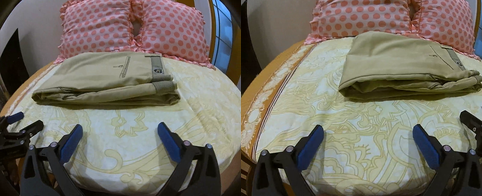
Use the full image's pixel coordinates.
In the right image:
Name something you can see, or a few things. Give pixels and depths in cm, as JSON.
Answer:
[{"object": "khaki pants", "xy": [404, 69], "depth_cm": 13.3}]

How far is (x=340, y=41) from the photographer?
35.7 cm

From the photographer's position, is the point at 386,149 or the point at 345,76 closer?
the point at 386,149

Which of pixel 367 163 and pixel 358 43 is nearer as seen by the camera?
pixel 367 163

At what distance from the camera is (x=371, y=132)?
0.11 m

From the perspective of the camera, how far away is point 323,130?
0.370ft

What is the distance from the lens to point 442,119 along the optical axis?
0.11m

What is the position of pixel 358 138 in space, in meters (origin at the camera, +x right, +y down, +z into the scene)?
(-0.003, 0.043, 0.110)

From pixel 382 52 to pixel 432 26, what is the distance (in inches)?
14.82

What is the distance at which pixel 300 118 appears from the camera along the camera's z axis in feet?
0.42

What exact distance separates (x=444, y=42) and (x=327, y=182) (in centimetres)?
61.9

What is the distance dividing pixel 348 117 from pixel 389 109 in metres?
0.05

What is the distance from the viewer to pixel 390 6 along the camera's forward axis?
0.32 meters

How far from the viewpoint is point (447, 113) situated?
120 mm

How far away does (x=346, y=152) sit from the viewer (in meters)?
0.10

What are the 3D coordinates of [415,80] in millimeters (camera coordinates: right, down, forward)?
(72, -23, 129)

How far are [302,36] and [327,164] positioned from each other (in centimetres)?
68.2

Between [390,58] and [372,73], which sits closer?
[372,73]
